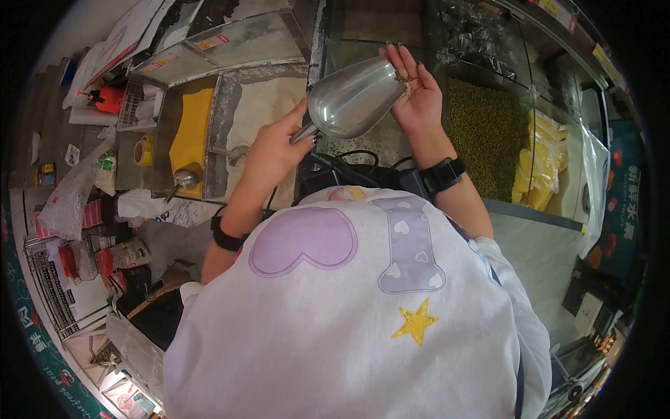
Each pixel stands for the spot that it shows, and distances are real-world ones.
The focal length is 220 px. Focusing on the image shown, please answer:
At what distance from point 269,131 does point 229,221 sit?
0.124 metres

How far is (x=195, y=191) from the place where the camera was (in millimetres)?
647

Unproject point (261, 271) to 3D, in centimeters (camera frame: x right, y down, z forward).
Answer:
(-4.7, 4.4, 14.6)

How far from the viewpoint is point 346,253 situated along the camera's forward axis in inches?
5.93

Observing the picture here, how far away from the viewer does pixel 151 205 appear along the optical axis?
1.121 metres

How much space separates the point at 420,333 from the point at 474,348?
4.5 centimetres

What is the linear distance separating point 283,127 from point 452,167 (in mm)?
225

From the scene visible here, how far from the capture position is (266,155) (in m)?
0.244

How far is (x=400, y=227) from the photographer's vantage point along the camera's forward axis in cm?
15.6

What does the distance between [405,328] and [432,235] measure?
72 millimetres

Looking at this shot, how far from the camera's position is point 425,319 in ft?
0.412

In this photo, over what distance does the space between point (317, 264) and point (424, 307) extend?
83 mm

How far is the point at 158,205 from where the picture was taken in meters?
1.131

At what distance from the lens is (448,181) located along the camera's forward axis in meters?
0.254

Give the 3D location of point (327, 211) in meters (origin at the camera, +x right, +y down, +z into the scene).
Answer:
(0.001, 0.001, 0.172)

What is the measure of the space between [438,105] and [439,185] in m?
0.117

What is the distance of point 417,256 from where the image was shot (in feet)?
0.472

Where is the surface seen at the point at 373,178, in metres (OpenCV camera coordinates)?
(0.069, -0.047, 0.306)
